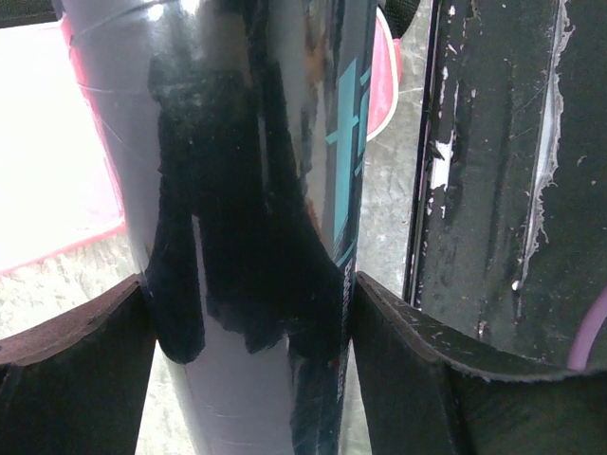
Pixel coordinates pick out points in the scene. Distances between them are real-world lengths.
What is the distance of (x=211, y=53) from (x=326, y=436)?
5.29 inches

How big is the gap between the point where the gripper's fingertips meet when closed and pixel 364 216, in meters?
0.141

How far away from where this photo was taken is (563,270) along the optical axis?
0.866 feet

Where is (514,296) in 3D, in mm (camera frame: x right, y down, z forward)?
(134, 44, 269)

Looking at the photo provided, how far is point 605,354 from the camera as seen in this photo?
10.49 inches

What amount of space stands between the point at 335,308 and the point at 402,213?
0.569ft

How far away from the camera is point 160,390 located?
0.964 ft

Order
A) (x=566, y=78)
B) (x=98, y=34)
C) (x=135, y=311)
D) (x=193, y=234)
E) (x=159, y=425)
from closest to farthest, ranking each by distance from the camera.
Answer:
(x=98, y=34) < (x=193, y=234) < (x=135, y=311) < (x=566, y=78) < (x=159, y=425)

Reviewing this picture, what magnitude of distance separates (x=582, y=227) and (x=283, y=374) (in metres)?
0.234

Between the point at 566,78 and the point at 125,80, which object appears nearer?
the point at 125,80

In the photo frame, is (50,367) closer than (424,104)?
Yes

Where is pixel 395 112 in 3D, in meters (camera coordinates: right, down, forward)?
(0.058, -0.074, 0.268)

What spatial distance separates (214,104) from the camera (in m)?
0.070

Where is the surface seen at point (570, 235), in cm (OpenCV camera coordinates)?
(16.4, 0.5, 26.2)

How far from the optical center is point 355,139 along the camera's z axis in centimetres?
8.9

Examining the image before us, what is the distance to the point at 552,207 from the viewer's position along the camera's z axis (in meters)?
0.262

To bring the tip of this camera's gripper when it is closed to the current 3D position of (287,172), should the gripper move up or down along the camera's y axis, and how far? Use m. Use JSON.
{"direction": "up", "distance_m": 0.029}

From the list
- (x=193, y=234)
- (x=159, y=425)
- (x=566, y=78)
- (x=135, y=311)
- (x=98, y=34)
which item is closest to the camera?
(x=98, y=34)

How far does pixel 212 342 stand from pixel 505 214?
8.80 inches

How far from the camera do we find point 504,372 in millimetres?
67

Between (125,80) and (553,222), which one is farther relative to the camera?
(553,222)

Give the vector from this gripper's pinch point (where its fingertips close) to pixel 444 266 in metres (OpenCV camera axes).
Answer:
(0.108, 0.007, 0.124)

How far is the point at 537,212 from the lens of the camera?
10.31 inches

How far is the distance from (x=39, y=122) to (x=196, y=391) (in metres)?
0.235

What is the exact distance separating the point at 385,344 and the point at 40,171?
0.264m

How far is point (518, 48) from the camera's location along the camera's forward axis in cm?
25.8

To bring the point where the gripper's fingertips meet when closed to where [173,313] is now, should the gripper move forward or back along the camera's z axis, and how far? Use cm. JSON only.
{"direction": "back", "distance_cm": 4.5}
